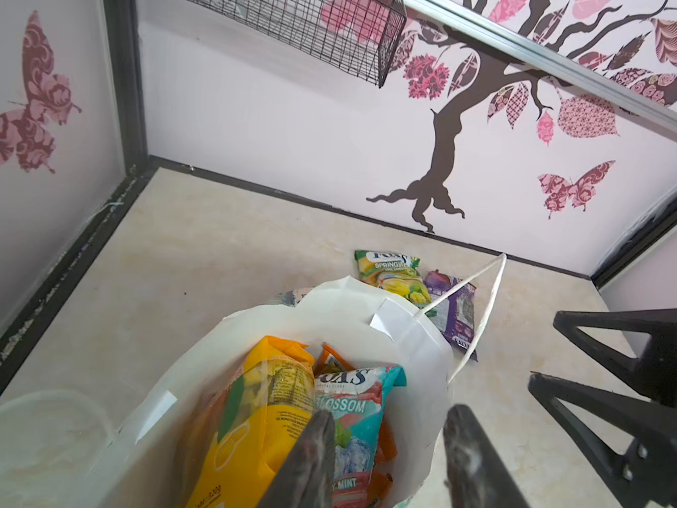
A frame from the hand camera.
[request] i need the depth for pixel (454, 443)
[reply] ~3.2 inches
[request] How much further from the camera does pixel (543, 457) appear to be than pixel (73, 366)?
[reply] ~2.7 inches
[request] Which is closer: pixel (673, 94), pixel (87, 426)?
[reply] Pixel (87, 426)
[request] Can you tell me which is farther away, pixel (431, 498) or pixel (349, 142)?
[reply] Pixel (349, 142)
[request] If you measured straight from pixel (349, 142) to pixel (431, 498) with a ruler, what would you get?
[reply] ~22.8 inches
[request] how far apart pixel (87, 426) and pixel (543, 457)
[reply] ~24.5 inches
